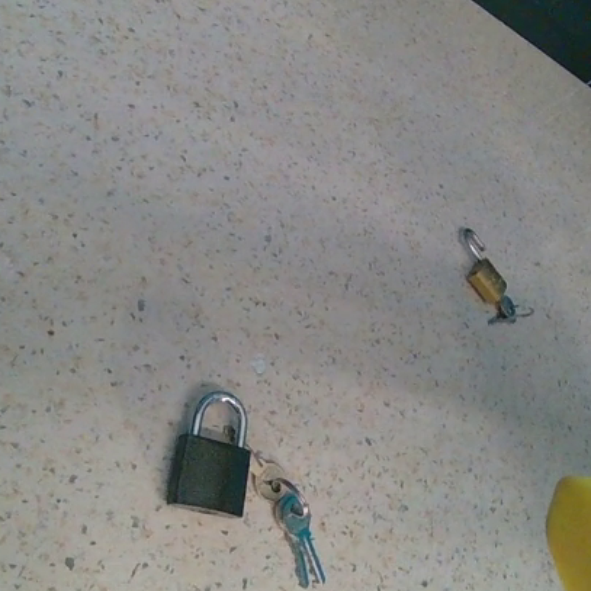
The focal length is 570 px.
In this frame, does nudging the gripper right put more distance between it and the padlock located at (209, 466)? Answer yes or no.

yes

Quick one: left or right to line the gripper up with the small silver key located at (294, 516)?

right

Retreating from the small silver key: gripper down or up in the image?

up

